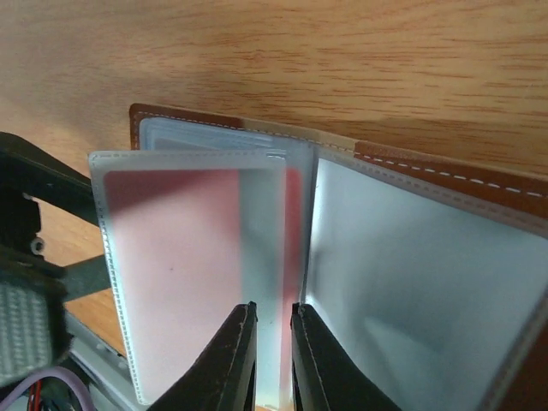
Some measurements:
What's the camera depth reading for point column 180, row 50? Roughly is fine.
12 cm
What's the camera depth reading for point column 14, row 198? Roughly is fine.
11 cm
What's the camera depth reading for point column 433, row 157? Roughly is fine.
8 cm
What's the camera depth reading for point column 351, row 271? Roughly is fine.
9 cm
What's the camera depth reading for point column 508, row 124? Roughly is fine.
7 cm
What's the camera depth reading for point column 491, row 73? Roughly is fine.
7 cm
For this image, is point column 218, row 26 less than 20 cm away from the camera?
Yes
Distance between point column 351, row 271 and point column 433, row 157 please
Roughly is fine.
4 cm
